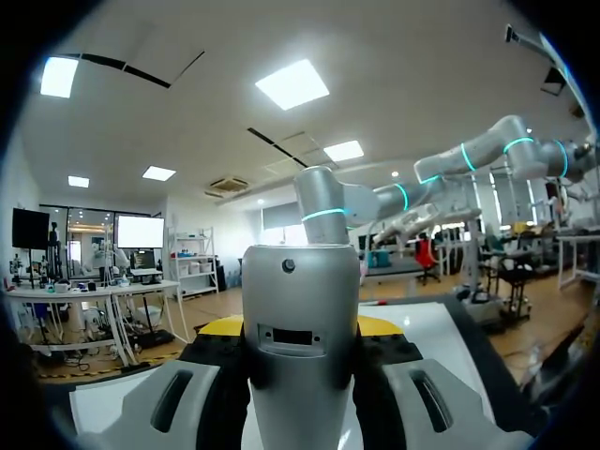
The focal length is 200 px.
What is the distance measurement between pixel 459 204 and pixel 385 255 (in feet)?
3.320

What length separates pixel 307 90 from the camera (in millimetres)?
1691

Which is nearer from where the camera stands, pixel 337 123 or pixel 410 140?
pixel 337 123

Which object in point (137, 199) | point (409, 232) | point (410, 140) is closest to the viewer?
point (409, 232)

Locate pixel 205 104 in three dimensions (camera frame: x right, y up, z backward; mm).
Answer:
(-1117, 1443, -1707)

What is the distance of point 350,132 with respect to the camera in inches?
105.58

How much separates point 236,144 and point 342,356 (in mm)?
3159

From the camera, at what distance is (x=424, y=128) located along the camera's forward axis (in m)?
2.404

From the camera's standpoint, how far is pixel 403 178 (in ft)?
14.532

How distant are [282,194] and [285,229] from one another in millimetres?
1058

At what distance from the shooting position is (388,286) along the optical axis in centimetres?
358.5

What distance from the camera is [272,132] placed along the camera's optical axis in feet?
8.382

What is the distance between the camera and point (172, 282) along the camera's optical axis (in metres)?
1.762

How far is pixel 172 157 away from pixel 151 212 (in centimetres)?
299.7

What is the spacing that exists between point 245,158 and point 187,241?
279.0 cm

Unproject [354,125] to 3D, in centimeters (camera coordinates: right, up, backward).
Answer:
(72.0, 152.1, -248.0)

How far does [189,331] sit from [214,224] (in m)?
3.618

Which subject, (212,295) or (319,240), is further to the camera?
(212,295)

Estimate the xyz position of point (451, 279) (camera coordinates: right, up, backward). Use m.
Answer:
(3.083, -1.011, -3.244)

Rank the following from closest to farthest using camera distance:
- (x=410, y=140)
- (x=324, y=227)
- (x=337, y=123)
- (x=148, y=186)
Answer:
(x=324, y=227) → (x=337, y=123) → (x=410, y=140) → (x=148, y=186)

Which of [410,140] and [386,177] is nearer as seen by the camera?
[410,140]

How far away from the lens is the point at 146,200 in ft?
13.388

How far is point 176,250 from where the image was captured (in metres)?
3.788
